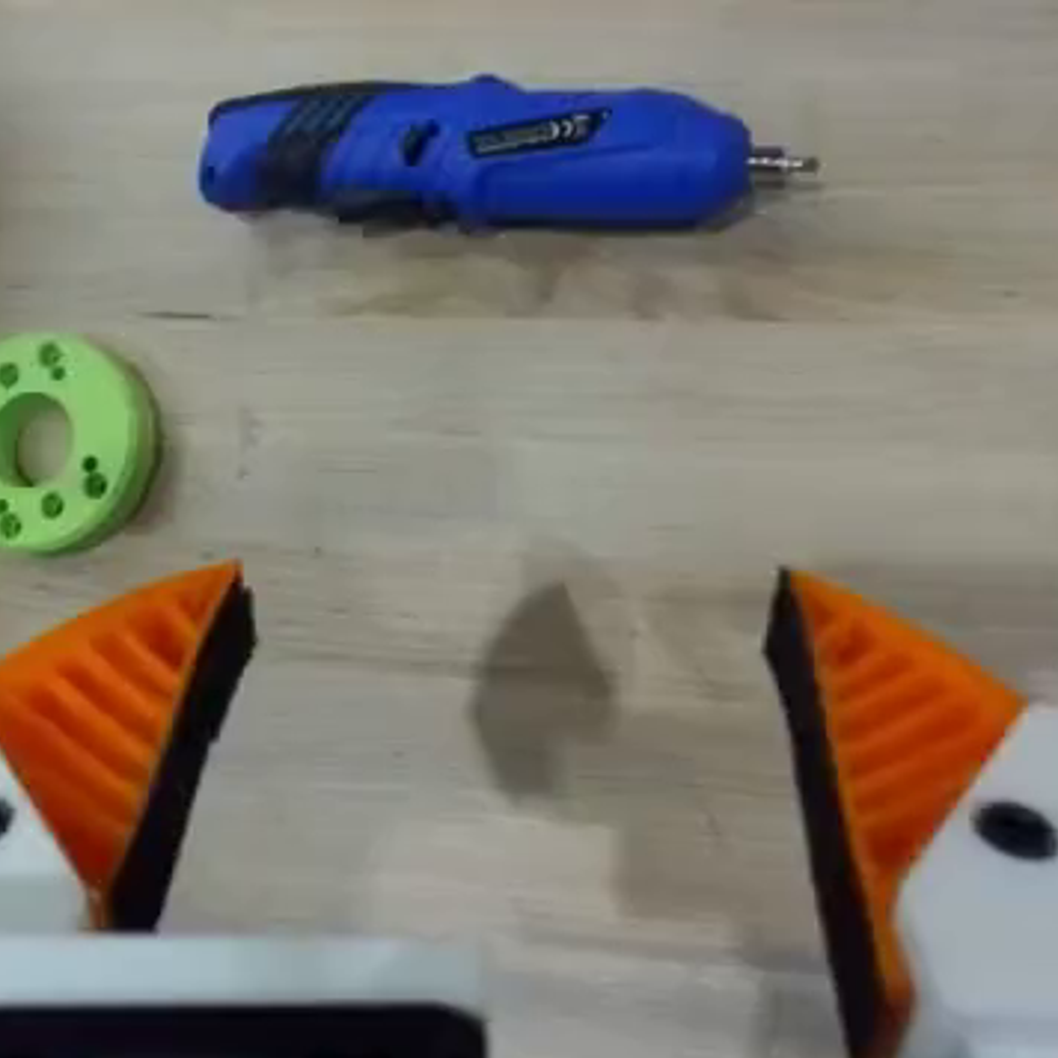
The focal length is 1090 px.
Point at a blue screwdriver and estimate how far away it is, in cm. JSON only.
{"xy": [474, 156], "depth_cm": 38.5}
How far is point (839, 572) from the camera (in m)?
0.383
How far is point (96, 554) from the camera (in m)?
0.439
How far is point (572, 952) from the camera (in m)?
0.385
